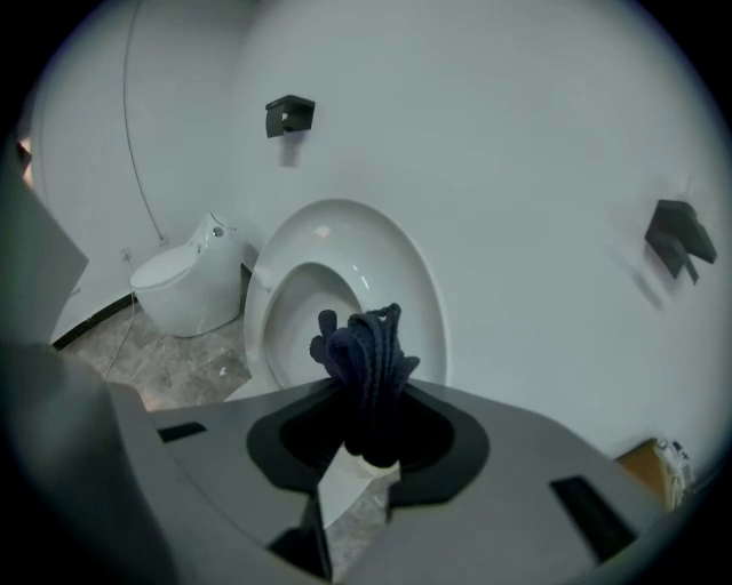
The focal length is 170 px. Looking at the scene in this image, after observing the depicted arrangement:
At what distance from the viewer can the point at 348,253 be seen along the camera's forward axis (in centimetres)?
16.6

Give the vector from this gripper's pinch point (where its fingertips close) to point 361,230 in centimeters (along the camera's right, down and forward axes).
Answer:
(-0.1, -11.5, 5.5)

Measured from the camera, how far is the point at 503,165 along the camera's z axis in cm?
24.5

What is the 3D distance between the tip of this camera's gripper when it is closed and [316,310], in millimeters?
144

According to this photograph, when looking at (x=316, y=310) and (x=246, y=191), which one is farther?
(x=246, y=191)

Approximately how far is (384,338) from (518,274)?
39.2 cm

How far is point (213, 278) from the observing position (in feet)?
2.25

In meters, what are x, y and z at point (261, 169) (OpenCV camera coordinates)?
(-0.550, -0.630, 0.680)

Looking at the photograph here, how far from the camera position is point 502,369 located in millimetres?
406

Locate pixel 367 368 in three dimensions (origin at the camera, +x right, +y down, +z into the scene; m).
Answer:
(-0.001, 0.040, 0.088)

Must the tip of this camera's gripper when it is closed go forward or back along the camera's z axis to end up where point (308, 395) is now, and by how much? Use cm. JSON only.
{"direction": "back", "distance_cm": 3.2}

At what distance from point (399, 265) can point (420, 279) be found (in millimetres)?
22

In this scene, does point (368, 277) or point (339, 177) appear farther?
point (339, 177)

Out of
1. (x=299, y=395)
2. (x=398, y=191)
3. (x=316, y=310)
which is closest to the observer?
(x=299, y=395)

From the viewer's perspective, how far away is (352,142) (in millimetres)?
398

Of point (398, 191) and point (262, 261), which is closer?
point (262, 261)

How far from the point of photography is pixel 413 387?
0.09m

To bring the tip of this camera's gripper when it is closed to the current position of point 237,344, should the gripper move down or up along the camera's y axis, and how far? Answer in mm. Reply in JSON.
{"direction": "down", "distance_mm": 242}

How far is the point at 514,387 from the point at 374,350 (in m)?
0.59

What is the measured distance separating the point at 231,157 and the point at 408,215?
135.2cm

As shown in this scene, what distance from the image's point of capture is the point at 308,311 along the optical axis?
9.36 inches

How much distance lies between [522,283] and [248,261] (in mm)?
1543

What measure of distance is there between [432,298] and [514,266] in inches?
12.75

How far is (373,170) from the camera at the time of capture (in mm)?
407

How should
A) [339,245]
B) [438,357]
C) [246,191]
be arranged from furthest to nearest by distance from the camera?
[246,191] → [339,245] → [438,357]

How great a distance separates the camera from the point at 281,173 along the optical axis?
1.990 ft

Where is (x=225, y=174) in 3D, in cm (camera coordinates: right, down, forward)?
(-107.3, -89.2, 90.8)
